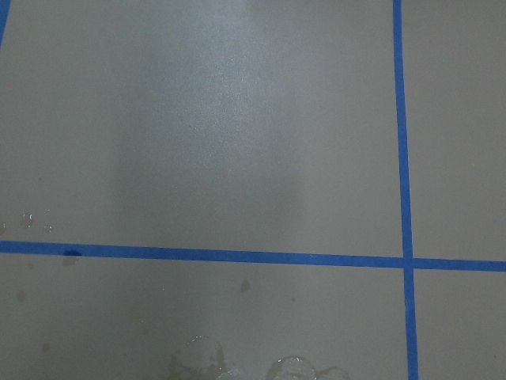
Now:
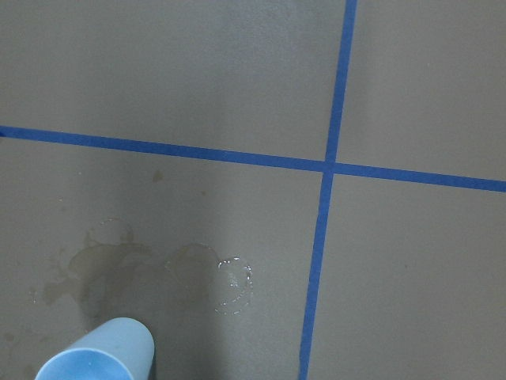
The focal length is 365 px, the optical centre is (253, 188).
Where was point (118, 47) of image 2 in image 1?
[199, 161]
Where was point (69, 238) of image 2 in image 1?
[151, 365]
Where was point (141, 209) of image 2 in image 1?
[230, 323]
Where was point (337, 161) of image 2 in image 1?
[414, 256]
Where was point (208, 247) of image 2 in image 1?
[302, 359]
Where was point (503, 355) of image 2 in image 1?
out of view
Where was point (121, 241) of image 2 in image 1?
[209, 362]
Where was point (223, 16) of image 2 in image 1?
[295, 130]
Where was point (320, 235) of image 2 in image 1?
[411, 333]
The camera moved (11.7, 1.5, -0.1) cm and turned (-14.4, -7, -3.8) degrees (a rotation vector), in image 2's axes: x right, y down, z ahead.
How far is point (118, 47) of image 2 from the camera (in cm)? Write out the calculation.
In image 1: (199, 161)
Lens distortion: small
Corrected for the turn = (199, 161) rotated by (14.4, 7, 3.8) degrees = (248, 63)
Shift in x = 248 - 118 = 130 px
Pixels from centre = 248 - 253 = -5 px
Depth = (focal length * move right - pixels from centre * move ahead) / shift = (365 * 11.7 - (-5) * (-0.1)) / 130 = (4270.5 - 0.5) / 130 = 4270 / 130 = 32.8 cm
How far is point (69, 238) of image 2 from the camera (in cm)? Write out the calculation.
In image 1: (151, 365)
Lens distortion: small
Corrected for the turn = (151, 365) rotated by (14.4, 7, 3.8) degrees = (197, 254)
Shift in x = 197 - 69 = 128 px
Pixels from centre = 197 - 253 = -56 px
Depth = (focal length * move right - pixels from centre * move ahead) / shift = (365 * 11.7 - (-56) * (-0.1)) / 128 = (4270.5 - 5.6) / 128 = 4264.9 / 128 = 33.3 cm
